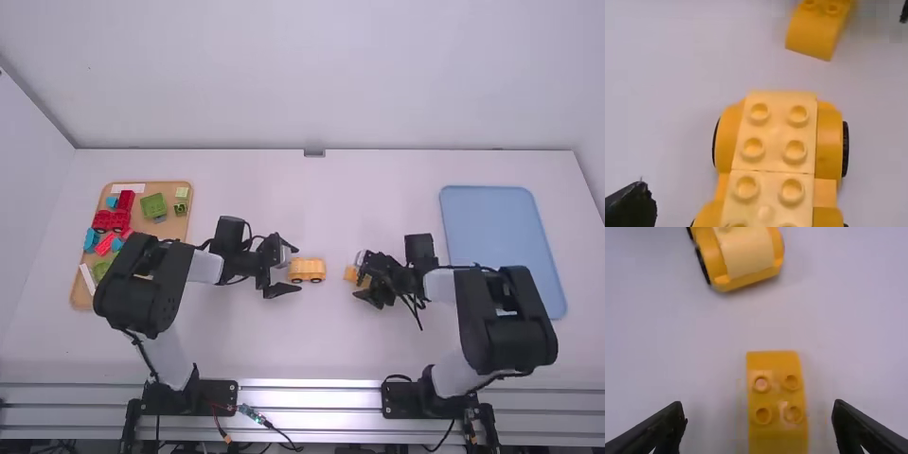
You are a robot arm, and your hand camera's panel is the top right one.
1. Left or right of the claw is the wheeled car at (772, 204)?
Left
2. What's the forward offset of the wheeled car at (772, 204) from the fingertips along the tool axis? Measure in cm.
1.2 cm
